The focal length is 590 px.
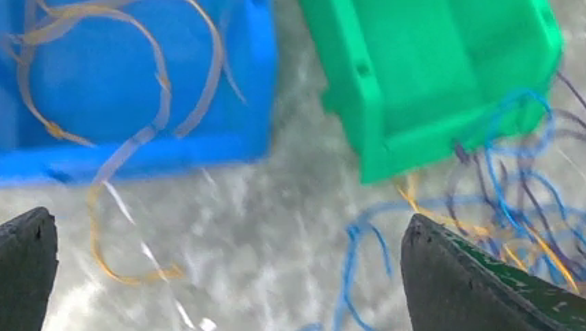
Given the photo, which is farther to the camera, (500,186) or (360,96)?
(500,186)

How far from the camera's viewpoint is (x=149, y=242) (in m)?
0.347

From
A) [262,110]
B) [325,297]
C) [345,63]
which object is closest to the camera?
[262,110]

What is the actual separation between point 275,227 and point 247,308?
5.1cm

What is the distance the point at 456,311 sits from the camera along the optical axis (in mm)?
111

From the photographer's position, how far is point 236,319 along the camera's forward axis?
1.149 ft

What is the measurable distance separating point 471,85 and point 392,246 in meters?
0.121

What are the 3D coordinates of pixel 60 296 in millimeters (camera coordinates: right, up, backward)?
(-134, -75, -332)

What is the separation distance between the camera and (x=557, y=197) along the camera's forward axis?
406 millimetres

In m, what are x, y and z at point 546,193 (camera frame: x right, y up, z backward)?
(0.168, -0.018, -0.405)

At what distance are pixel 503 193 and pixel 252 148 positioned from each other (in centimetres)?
18.3

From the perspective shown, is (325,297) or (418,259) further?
(325,297)

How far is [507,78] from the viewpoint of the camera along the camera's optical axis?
37.3 cm

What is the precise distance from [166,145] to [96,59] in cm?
9.4

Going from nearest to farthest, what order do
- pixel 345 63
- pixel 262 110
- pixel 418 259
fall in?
pixel 418 259, pixel 262 110, pixel 345 63

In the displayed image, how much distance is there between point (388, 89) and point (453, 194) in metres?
0.080

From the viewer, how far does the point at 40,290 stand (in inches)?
5.24

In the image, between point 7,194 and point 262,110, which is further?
point 7,194

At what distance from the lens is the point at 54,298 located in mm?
331

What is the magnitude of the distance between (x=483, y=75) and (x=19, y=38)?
29.4cm

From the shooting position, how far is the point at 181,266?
348 millimetres

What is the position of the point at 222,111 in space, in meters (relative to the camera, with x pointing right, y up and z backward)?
(-0.044, 0.034, -0.366)

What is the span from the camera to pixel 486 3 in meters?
0.370
